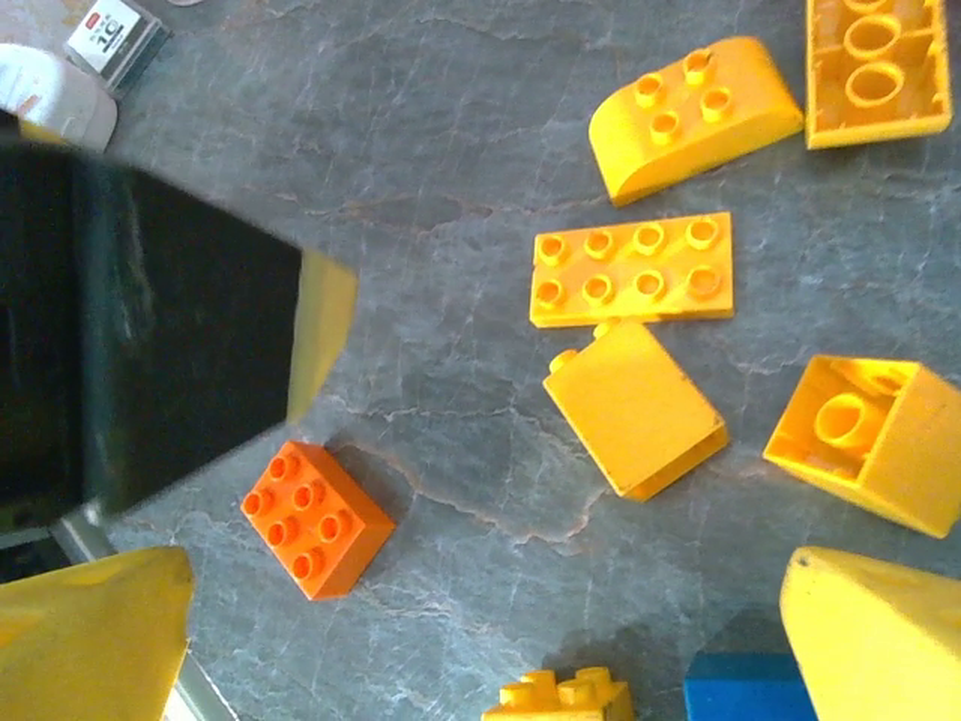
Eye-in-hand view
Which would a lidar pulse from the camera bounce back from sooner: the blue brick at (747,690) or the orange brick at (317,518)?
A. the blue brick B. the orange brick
A
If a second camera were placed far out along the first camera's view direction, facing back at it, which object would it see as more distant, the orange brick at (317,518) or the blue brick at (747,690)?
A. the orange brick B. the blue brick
B
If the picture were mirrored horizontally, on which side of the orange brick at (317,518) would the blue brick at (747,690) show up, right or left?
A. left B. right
A
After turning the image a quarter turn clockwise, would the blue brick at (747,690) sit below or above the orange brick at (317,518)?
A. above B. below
B
